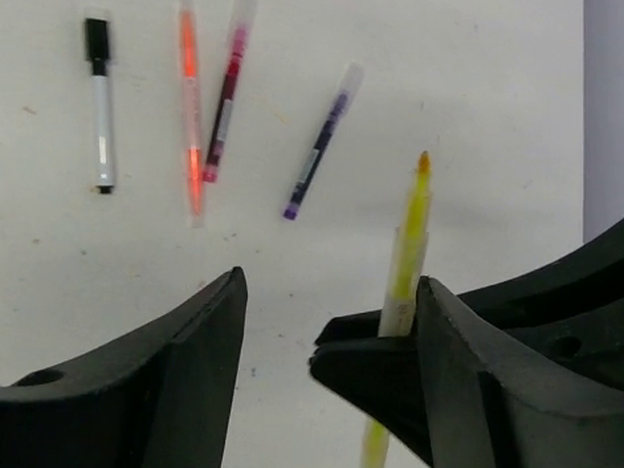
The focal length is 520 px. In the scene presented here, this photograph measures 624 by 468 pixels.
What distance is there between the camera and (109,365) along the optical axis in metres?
0.085

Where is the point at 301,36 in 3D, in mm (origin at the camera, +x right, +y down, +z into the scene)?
(-8, -155, 404)

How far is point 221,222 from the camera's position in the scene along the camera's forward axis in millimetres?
374

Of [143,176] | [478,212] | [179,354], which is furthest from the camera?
[478,212]

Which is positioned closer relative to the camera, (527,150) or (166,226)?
(166,226)

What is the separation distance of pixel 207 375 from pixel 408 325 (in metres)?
0.074

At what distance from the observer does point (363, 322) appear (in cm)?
17.4

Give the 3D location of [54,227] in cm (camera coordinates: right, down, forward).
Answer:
(-15.2, -0.4, 31.8)

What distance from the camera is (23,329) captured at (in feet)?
1.021

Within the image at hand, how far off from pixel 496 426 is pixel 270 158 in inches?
13.38

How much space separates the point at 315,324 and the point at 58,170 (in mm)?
214

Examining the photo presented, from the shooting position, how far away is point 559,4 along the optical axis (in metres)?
0.596

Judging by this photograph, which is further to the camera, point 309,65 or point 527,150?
point 527,150

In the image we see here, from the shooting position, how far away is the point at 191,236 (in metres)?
0.362

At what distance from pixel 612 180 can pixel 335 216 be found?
43.8cm

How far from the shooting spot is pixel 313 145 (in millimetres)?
413

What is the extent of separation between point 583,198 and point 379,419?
628 millimetres

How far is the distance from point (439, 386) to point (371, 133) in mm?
354

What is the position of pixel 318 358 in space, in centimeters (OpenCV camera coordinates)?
(0.2, 4.0, 16.8)

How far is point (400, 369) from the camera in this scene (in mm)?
159

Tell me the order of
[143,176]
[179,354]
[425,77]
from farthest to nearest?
1. [425,77]
2. [143,176]
3. [179,354]

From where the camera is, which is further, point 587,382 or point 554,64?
point 554,64

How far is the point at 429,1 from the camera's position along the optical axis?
479 millimetres
